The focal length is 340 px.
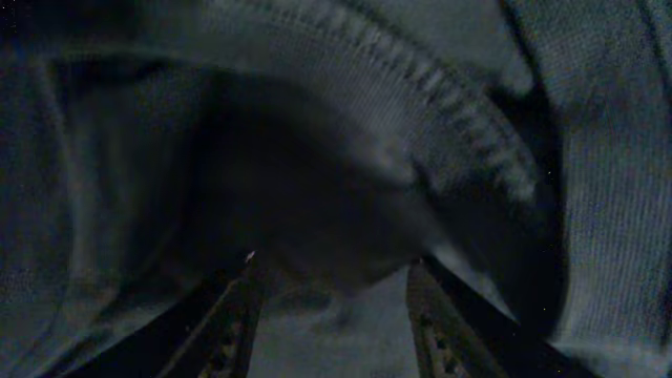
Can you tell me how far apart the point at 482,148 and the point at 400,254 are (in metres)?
0.039

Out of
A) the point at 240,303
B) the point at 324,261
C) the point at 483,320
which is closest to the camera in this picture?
the point at 483,320

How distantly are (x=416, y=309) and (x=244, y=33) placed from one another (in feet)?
0.279

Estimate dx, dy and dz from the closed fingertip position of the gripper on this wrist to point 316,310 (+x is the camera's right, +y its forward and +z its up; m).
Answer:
(-0.005, 0.020, -0.007)

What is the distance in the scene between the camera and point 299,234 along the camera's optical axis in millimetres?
105

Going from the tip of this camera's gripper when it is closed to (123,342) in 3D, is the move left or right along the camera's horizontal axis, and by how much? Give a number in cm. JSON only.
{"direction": "left", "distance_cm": 3.3}

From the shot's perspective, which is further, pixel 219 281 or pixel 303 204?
pixel 303 204

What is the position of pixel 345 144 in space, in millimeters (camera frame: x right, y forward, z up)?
(4, 92, 12)

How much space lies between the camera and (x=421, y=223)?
0.096 meters

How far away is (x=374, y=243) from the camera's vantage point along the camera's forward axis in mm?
101

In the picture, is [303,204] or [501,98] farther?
[303,204]

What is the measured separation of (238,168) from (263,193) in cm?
1.0

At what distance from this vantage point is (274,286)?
0.373 feet

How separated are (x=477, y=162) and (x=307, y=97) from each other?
46 millimetres

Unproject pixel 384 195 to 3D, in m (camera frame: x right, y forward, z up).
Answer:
(0.014, 0.095, -0.002)

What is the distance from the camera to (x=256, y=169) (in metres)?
0.100

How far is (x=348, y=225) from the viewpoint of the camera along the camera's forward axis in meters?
0.100

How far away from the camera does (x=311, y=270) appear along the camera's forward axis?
109 millimetres

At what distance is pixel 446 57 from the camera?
0.255 ft

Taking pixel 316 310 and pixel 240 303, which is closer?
pixel 240 303

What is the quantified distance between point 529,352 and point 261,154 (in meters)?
0.077

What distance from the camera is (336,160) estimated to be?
94 millimetres

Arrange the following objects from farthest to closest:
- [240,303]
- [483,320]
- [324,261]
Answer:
[324,261] > [240,303] > [483,320]

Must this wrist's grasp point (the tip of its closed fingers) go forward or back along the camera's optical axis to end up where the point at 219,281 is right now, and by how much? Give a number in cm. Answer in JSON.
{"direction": "back", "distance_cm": 1.9}

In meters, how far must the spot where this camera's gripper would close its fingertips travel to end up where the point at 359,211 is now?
0.029

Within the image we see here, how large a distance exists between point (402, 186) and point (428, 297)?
2.9 cm

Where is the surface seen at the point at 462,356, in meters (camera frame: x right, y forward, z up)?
(0.025, 0.065, -0.033)
